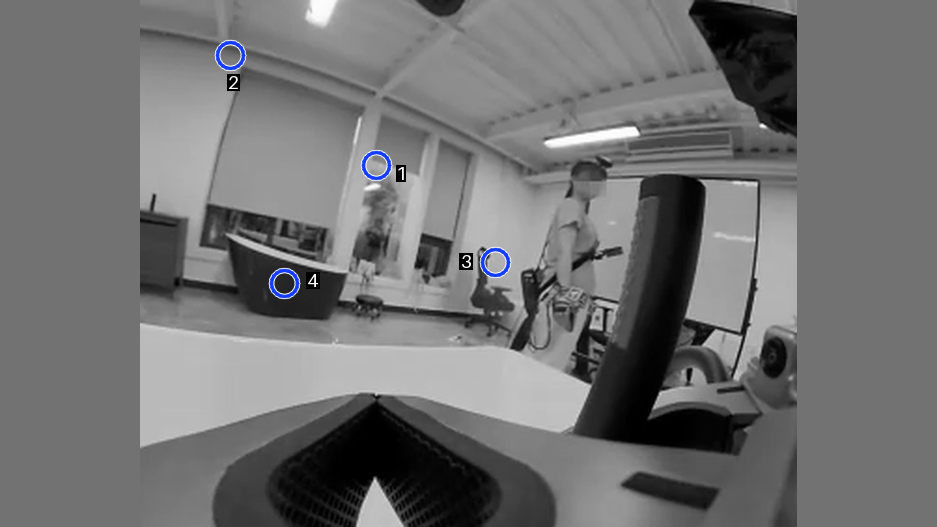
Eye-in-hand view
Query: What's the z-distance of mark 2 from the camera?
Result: I'd say 1.8 metres.
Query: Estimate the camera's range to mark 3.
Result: It's roughly 4.8 metres from the lens.
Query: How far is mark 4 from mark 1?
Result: 1.9 metres
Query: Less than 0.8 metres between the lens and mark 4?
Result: no
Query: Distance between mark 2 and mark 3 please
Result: I get 4.7 metres.
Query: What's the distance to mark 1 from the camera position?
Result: I'd say 3.3 metres.
